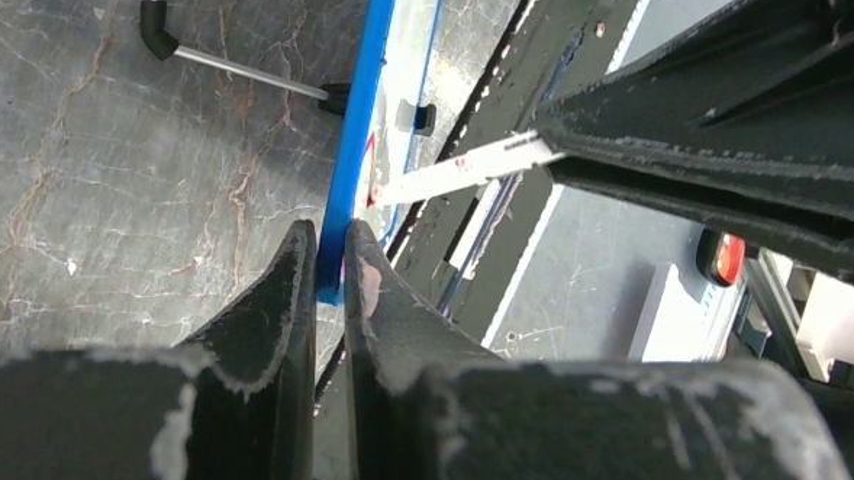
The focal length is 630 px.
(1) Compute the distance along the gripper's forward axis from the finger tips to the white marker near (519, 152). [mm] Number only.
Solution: 27
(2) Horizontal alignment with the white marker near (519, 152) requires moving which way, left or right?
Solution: right
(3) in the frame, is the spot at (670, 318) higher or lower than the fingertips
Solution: lower
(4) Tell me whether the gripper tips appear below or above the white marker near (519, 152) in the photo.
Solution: below
